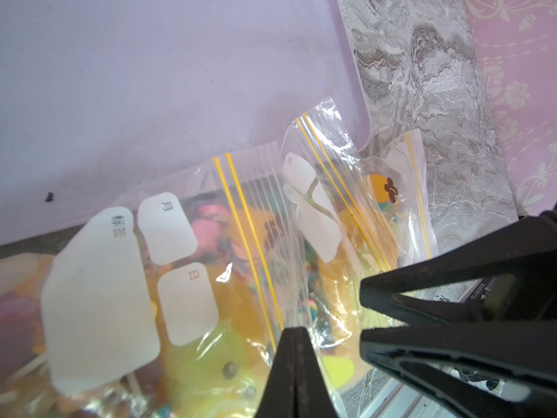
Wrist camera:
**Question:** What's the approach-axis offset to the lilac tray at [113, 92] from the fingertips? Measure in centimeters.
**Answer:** 9.5 cm

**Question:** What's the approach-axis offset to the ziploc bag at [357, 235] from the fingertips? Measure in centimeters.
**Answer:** 8.1 cm

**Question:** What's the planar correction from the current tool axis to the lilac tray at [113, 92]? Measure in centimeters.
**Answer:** left: 11.1 cm, up: 8.1 cm

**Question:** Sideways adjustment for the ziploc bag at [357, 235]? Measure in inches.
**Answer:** right: 1.8 in

